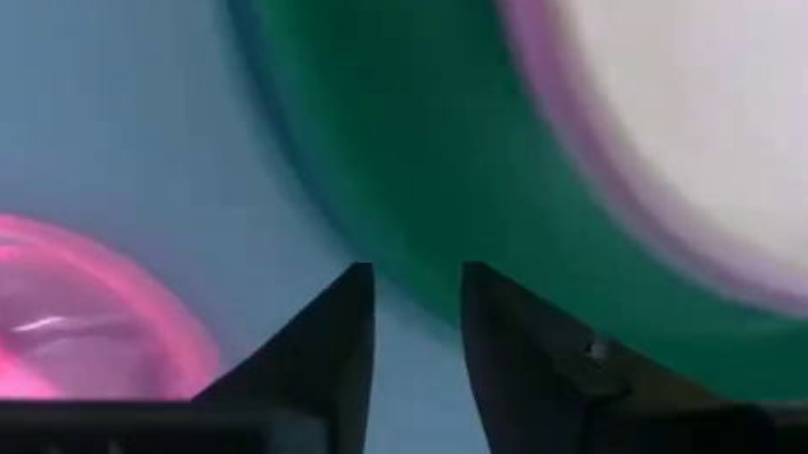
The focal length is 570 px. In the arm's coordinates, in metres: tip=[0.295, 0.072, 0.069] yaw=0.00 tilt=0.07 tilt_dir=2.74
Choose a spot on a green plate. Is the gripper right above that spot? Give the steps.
Green plate: pixel (437, 166)
Going straight down, the gripper lands at: (409, 181)
Offset right in the picture: about 0.008 m
Offset up in the picture: about 0.005 m
Picture right, in the arm's axes = (cos(yaw), sin(yaw)) = (cos(0.00), sin(0.00)) = (1.000, 0.000)
Picture up, in the arm's axes = (-sin(yaw), cos(yaw)) = (0.000, 1.000)
Move = offset right * picture right + offset up * picture up = 0.008 * (1.000, 0.000) + 0.005 * (0.000, 1.000) = (0.008, 0.005) m
Target = tip + move = (0.295, 0.072) + (0.008, 0.005) = (0.303, 0.077) m
Distance to move = sqrt(0.008^2 + 0.005^2) = 0.009 m
Lined up (within 0.02 m)? 0.009 < 0.02, so yes
